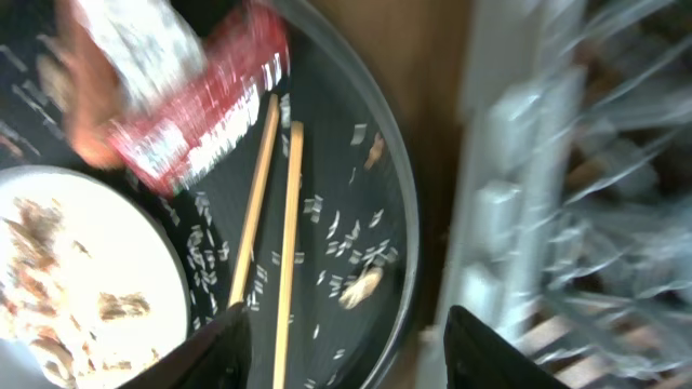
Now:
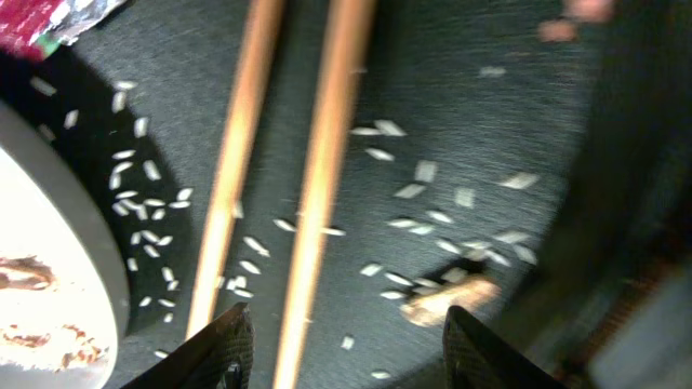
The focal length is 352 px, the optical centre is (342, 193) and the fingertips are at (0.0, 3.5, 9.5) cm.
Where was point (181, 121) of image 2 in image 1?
[227, 216]
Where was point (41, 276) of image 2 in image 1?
[142, 306]
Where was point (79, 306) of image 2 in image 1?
[158, 327]
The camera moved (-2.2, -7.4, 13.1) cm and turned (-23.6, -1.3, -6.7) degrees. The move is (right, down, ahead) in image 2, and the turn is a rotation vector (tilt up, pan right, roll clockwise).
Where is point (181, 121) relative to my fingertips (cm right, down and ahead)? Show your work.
Same point in image 1: (227, 216)
Lens distortion: small
Corrected for the turn = (227, 216) rotated by (23.6, 1.3, 6.7) degrees = (235, 52)
Parallax in y = 52 - 121 = -69 px
Pixels from centre = 52 - 193 = -141 px
Depth = (focal length × move down - pixels from centre × move ahead) / parallax = (352 × (-7.4) - (-141) × 13.1) / (-69) = (-2604.8 - (-1847.1)) / (-69) = -757.7 / (-69) = 11.0 cm
Right of the camera = (x - centre x) × depth / focal length = (181 - 342) × 11.0 / 352 = -5.0 cm
Down from the camera = (y - centre y) × depth / focal length = (121 - 193) × 11.0 / 352 = -2.2 cm
From the fingertips = (right, down, depth) - fingertips = (-5.0, -2.2, 11.0) - (0.0, 3.5, 9.5) = (-5.0, -5.7, 1.5) cm
Between the fingers? no
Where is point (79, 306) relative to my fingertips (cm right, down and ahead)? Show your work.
Same point in image 1: (158, 327)
Lens distortion: small
Corrected for the turn = (158, 327) rotated by (23.6, 1.3, 6.7) degrees = (172, 156)
Parallax in y = 156 - 306 = -150 px
Pixels from centre = 156 - 193 = -37 px
Depth = (focal length × move down - pixels from centre × move ahead) / parallax = (352 × (-7.4) - (-37) × 13.1) / (-150) = (-2604.8 - (-484.7)) / (-150) = -2120.1 / (-150) = 14.1 cm
Right of the camera ≈ -10.7 cm
Down from the camera ≈ 4.6 cm
From the fingertips = (right, down, depth) - fingertips = (-10.7, 4.6, 14.1) - (0.0, 3.5, 9.5) = (-10.7, 1.1, 4.6) cm
Between the fingers? no
